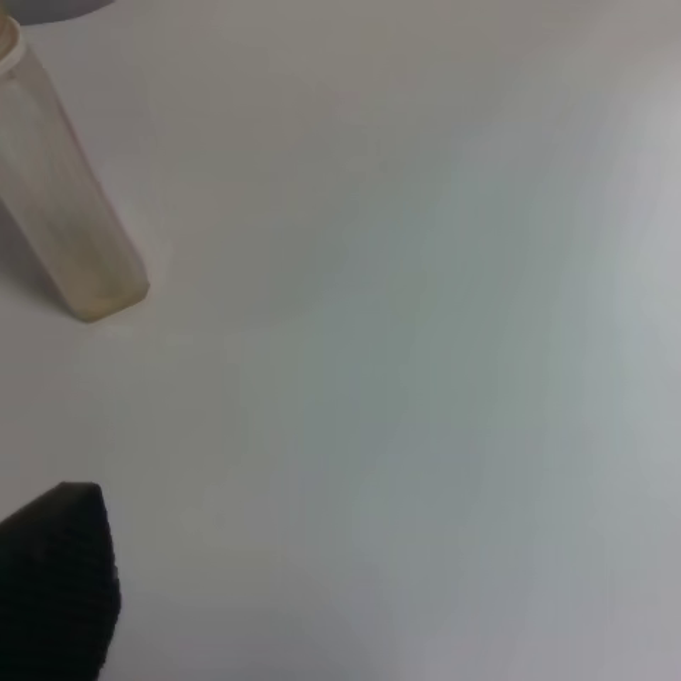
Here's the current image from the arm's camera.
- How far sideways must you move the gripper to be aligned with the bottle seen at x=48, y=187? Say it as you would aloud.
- left twenty-one centimetres
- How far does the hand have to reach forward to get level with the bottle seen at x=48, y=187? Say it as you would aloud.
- thirty-four centimetres
